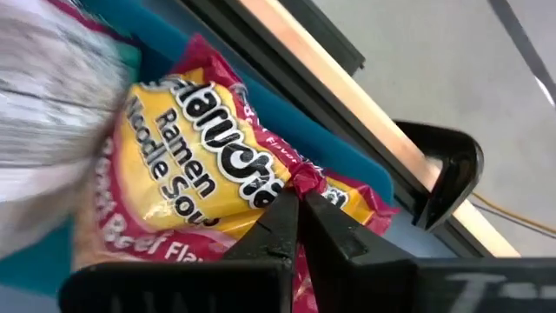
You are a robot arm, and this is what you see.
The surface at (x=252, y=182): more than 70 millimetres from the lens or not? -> Yep
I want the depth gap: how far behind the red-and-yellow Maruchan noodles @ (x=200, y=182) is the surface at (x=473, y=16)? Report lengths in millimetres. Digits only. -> 988
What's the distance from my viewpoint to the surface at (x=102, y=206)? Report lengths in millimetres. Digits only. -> 105
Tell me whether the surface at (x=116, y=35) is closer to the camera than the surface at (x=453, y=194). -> Yep
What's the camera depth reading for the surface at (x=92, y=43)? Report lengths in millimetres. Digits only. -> 106
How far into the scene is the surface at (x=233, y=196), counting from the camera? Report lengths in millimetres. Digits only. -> 101
